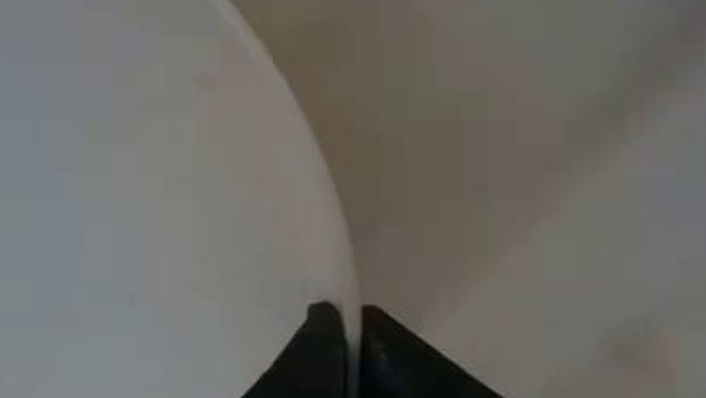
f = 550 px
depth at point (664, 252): 150 mm
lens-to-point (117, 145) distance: 118 mm
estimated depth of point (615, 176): 140 mm
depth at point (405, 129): 126 mm
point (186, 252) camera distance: 127 mm
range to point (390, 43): 119 mm
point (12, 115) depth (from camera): 114 mm
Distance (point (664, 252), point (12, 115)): 163 mm
